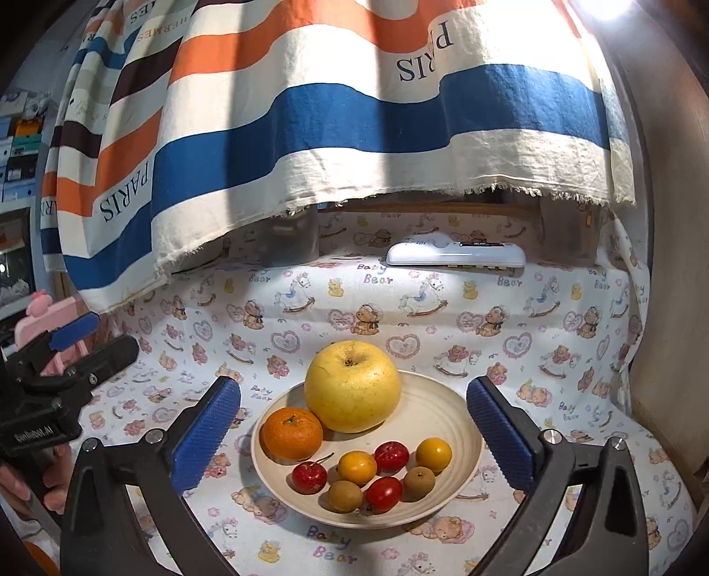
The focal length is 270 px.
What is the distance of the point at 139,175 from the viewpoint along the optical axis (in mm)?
259

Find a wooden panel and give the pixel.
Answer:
(673, 266)

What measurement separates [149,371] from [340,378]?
353 mm

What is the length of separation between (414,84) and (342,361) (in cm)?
31.6

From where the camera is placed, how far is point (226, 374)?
0.339 meters

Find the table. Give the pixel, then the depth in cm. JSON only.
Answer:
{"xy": [554, 355], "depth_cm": 24.8}

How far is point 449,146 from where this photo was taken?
0.751 ft

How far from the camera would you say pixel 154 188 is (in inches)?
7.59

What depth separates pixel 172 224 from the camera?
20.2cm

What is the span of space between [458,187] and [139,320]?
1.603ft

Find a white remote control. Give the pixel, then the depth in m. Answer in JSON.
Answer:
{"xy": [456, 256], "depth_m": 0.243}

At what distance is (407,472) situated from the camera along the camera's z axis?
0.539 ft

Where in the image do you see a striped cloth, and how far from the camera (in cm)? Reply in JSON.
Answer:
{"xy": [345, 120], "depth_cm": 19.8}

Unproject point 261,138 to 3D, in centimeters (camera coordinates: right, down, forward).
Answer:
(-9.0, -15.4, 21.8)

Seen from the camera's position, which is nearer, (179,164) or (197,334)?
(179,164)

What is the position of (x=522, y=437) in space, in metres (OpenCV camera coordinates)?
(0.050, 0.041, 0.062)

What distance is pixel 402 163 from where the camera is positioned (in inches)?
10.76

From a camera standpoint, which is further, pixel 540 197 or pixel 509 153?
pixel 540 197

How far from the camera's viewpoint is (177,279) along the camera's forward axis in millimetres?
325

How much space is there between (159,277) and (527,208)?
0.529 m
